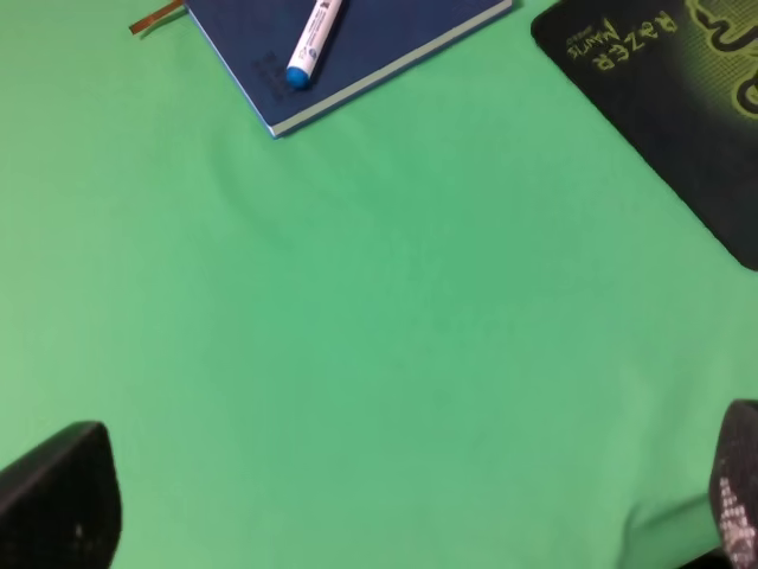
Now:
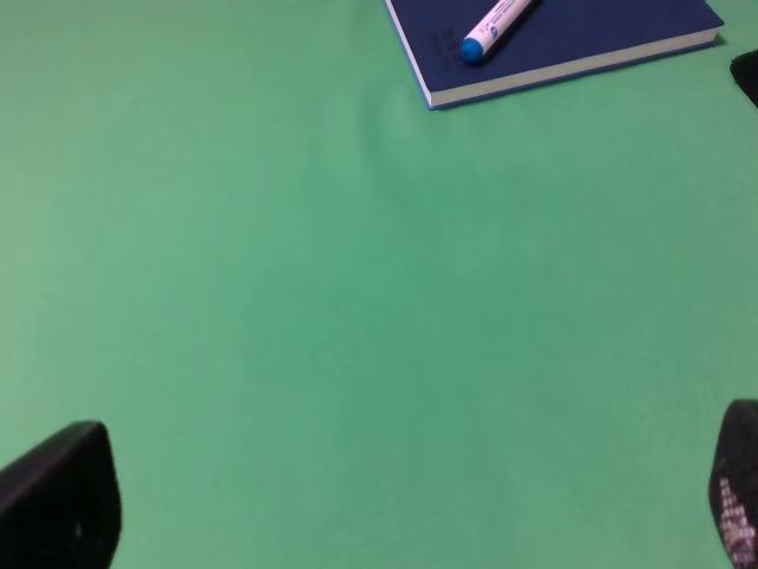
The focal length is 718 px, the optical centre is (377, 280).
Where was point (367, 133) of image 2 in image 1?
[223, 181]
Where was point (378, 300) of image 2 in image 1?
[277, 349]
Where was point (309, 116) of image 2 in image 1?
[163, 176]
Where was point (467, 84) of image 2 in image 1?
[301, 110]
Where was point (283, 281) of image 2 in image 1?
[189, 354]
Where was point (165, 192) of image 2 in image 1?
[51, 293]
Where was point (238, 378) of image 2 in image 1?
[177, 456]
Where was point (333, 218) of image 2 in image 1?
[216, 279]
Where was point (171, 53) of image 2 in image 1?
[4, 137]
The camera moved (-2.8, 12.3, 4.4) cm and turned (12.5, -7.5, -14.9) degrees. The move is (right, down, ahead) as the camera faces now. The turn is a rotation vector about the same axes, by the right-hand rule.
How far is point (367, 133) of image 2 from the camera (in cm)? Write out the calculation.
Same point in image 1: (223, 181)
Lens distortion: small
With the camera's turn undone = (223, 181) rotated by (-12.5, 7.5, 14.9) degrees = (329, 314)
Parallax in y = 314 - 133 = 181 px
Pixels from centre = 314 - 280 = 34 px
Depth = (focal length * move down - pixels from centre * move ahead) / parallax = (718 * 12.3 - 34 * 4.4) / 181 = (8831.4 - 149.6) / 181 = 8681.8 / 181 = 48.0 cm
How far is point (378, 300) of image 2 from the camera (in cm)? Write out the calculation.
Same point in image 1: (277, 349)
Lens distortion: small
With the camera's turn undone = (277, 349) rotated by (-12.5, 7.5, 14.9) degrees = (333, 493)
Parallax in y = 493 - 300 = 193 px
Pixels from centre = 493 - 280 = 213 px
Depth = (focal length * move down - pixels from centre * move ahead) / parallax = (718 * 12.3 - 213 * 4.4) / 193 = (8831.4 - 937.2) / 193 = 7894.2 / 193 = 40.9 cm
